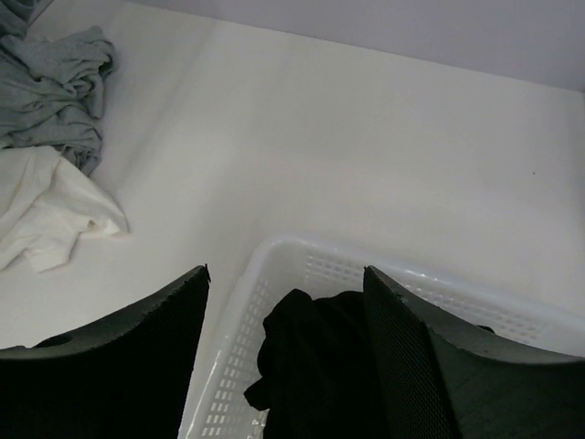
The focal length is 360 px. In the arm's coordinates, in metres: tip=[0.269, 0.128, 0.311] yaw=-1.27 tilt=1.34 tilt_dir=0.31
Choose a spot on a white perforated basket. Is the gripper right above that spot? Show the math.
White perforated basket: at (320, 267)
Where the gripper would land: (290, 347)
Offset right in the picture ≈ 0.032 m
Offset up in the picture ≈ 0.082 m
Picture right, in the arm's axes = (cos(yaw), sin(yaw)) = (cos(-1.27), sin(-1.27)) = (0.296, -0.955)
Picture up, in the arm's axes = (-sin(yaw), cos(yaw)) = (0.955, 0.296)
Move = offset right · picture right + offset up · picture up = 0.032 · (0.296, -0.955) + 0.082 · (0.955, 0.296) = (0.088, -0.006) m
Goal = tip + move = (0.269, 0.128) + (0.088, -0.006) = (0.357, 0.122) m
Distance to move = √(0.088² + (-0.006)²) = 0.088 m
Lined up (within 0.02 m)? 0.088 ≥ 0.02, so no
